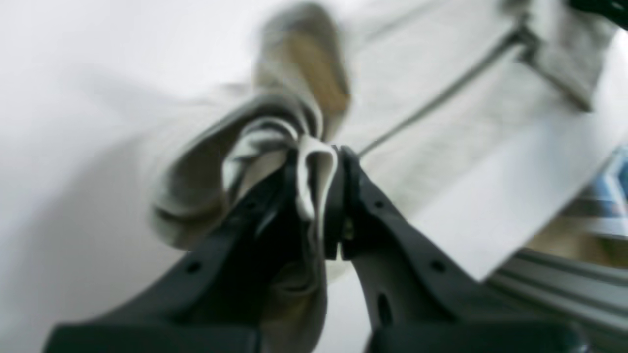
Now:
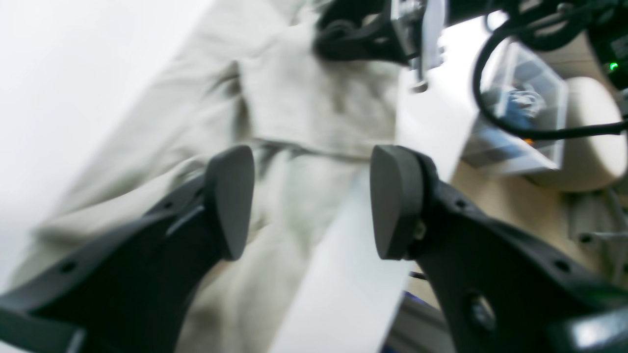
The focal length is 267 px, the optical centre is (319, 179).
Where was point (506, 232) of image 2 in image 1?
on the gripper
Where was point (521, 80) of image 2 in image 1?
out of view
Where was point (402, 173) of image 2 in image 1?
moved
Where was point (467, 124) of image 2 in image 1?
out of view
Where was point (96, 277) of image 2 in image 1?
on the gripper
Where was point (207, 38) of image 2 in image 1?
out of view
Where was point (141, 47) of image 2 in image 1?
out of view
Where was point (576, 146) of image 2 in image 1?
out of view
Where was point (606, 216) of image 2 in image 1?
out of view
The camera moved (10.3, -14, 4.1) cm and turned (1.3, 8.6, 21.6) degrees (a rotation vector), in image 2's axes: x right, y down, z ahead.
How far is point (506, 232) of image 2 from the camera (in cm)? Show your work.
In image 1: it moves with the camera, so can't triangulate
Estimated depth ≈ 6.2 cm
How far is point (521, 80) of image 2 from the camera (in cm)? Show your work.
In image 1: out of view, so can't triangulate
Estimated depth ≈ 113.6 cm
